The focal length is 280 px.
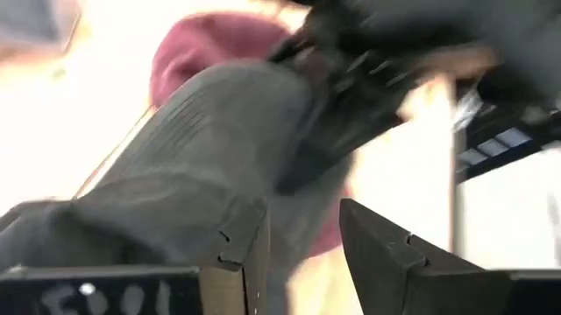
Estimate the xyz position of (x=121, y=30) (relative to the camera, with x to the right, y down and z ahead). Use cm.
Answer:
(-19.6, -15.9, 34.1)

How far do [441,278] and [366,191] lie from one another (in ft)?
1.14

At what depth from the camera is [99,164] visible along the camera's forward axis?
0.27 metres

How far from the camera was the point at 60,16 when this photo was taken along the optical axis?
30.3 centimetres

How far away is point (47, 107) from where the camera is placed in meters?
0.27

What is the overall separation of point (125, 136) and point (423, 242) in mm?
296

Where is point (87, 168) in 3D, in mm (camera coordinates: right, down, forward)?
(-182, 7, 262)

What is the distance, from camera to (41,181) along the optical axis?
24.3cm

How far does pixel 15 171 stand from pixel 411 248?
0.31m

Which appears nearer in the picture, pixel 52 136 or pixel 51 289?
pixel 51 289

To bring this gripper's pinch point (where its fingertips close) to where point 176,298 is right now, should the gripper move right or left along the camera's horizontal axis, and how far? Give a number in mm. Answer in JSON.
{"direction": "left", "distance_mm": 24}

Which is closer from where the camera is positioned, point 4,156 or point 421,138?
point 4,156

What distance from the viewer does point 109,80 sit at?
30.7 centimetres

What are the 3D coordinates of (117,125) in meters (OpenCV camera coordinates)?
(-0.171, -0.036, 0.290)

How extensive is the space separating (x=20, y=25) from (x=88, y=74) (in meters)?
0.07

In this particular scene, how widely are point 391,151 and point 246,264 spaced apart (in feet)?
1.37

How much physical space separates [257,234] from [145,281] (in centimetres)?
4.1

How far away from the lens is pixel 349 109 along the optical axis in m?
0.16

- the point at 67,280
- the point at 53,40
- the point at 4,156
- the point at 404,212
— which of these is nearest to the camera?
the point at 67,280

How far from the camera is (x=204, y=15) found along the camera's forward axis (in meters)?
0.29

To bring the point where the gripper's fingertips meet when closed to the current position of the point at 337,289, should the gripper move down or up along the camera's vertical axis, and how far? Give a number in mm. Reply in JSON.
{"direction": "down", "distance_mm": 124}

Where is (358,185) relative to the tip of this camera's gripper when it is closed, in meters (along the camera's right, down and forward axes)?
(0.093, 0.015, 0.275)

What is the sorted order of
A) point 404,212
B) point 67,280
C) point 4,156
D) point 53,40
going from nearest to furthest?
point 67,280, point 4,156, point 53,40, point 404,212

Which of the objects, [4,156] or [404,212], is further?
[404,212]

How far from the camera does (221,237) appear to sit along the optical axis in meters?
0.07

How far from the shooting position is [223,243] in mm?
69

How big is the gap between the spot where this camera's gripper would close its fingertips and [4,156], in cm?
28.0
